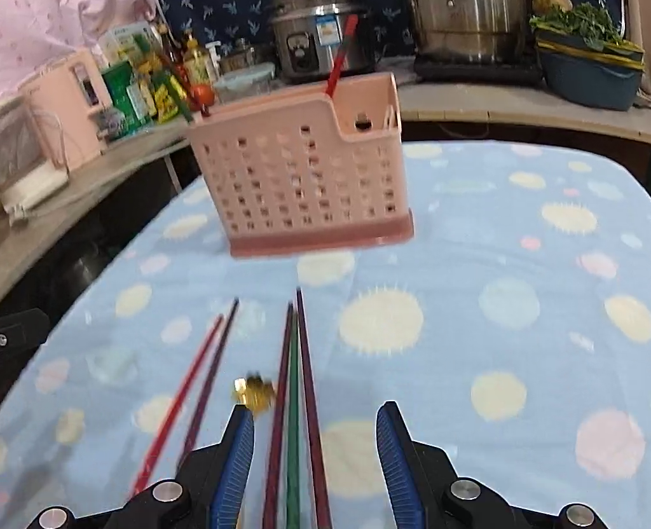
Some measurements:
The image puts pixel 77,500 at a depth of 197 millimetres.
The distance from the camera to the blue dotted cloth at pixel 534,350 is 231 millimetres.
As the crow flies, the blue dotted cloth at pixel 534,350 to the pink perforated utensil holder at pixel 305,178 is 226 millimetres.
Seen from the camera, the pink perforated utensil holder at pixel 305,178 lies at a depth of 334 millimetres.
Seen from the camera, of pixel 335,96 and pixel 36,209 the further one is pixel 36,209.
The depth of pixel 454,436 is 199 millimetres.
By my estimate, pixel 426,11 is 684 millimetres from the camera.
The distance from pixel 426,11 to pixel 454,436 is 809 millimetres.
